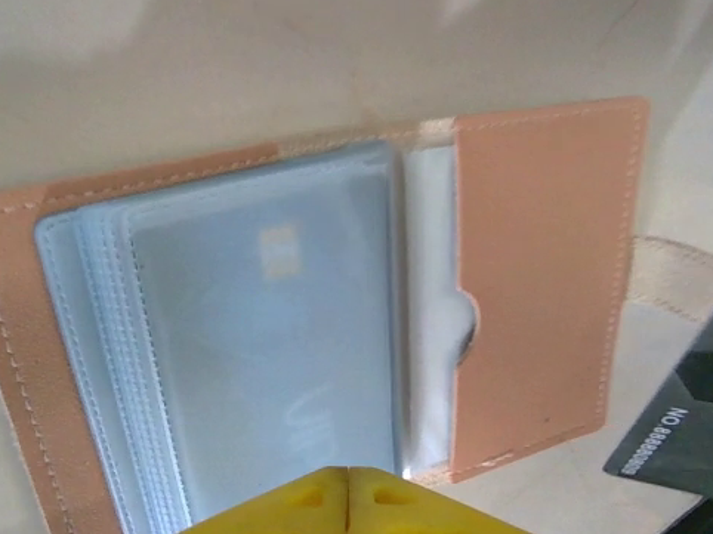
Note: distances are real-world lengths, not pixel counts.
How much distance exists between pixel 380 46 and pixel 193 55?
42 millimetres

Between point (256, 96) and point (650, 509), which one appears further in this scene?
point (650, 509)

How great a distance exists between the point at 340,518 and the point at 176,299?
50 mm

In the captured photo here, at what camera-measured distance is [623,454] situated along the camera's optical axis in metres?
0.123

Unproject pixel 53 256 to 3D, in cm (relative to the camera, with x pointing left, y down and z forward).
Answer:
(5.0, -0.2, 9.4)

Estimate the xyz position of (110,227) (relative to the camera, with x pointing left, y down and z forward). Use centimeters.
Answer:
(4.0, -0.6, 9.4)

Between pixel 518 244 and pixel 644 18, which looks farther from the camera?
pixel 644 18

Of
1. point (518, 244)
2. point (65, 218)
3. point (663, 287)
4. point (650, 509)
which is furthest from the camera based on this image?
point (650, 509)

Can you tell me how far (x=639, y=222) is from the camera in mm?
205

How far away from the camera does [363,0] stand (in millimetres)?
121

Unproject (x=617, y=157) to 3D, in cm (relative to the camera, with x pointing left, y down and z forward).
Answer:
(-6.9, -2.9, 15.6)

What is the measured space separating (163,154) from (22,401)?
51 millimetres

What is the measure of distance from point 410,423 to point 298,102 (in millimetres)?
86

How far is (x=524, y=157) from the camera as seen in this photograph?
0.472ft

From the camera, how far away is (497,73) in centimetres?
14.8

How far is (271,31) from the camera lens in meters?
0.112

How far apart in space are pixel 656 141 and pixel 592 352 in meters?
0.076

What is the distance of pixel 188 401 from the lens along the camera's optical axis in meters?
0.110

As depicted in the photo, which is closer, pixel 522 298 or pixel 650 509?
pixel 522 298

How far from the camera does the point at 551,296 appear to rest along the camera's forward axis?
161 mm

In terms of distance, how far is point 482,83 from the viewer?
14.6cm

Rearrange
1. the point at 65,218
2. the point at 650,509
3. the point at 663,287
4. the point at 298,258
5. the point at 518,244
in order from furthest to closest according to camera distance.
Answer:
the point at 650,509 > the point at 663,287 > the point at 518,244 > the point at 298,258 > the point at 65,218

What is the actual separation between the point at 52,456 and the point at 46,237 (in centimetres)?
4.3
